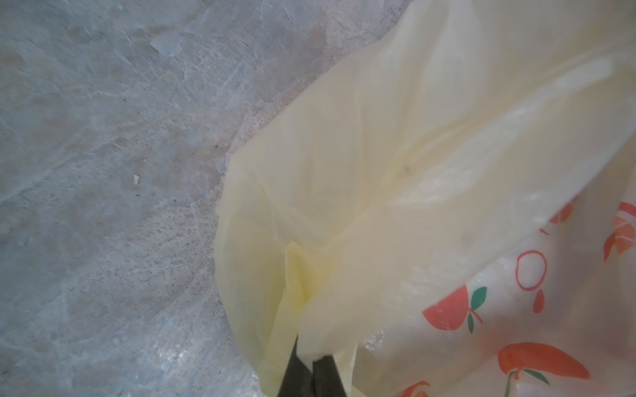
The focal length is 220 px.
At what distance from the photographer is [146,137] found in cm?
12.3

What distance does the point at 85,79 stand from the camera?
119mm

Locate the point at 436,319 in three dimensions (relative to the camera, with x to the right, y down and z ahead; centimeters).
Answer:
(8.5, 7.3, 15.1)

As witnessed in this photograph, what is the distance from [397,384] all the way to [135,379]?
0.480 feet

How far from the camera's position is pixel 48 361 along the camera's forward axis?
105 mm

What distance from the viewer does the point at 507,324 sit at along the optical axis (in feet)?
0.54

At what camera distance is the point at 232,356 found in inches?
4.81

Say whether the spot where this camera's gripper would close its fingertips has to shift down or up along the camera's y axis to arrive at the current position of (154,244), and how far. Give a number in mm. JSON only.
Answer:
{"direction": "up", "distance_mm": 31}

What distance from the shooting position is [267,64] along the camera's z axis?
0.470 ft

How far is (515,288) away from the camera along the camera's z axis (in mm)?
170

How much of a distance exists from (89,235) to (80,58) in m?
0.09

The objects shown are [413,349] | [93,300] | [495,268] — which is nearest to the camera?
[93,300]

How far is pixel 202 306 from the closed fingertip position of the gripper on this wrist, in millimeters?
65

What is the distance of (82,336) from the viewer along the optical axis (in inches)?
4.27

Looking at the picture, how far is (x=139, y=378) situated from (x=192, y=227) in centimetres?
7.4

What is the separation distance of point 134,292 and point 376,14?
23.0 centimetres

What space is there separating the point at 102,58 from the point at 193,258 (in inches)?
4.51

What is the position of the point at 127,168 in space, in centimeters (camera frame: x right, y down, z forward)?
(-9.9, -1.8, 12.0)

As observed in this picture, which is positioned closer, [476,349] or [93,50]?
[93,50]

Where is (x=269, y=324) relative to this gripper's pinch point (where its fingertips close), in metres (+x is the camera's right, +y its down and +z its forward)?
(-0.024, 0.014, 0.032)

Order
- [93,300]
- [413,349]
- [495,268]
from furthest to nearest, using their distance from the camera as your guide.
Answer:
[495,268], [413,349], [93,300]

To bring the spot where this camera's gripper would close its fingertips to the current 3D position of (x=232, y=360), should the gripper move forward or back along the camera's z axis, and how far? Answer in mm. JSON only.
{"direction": "forward", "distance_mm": 27}

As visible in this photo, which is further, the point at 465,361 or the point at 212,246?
the point at 465,361

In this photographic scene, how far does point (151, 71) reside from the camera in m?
0.13

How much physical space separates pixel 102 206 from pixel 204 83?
0.275 feet

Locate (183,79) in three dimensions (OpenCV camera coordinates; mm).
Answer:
(-75, -69, 131)
